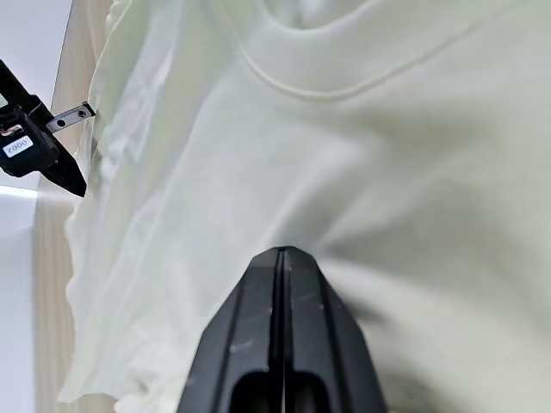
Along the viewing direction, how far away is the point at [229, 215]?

Looks like 120 millimeters.

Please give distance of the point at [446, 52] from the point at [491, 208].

I get 46 millimeters.

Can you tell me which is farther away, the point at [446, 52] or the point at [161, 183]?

I'd go with the point at [161, 183].

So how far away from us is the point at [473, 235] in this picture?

Around 69 millimeters.

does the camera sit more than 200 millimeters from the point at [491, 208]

no

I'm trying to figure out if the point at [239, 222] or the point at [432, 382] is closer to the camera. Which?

Looks like the point at [432, 382].

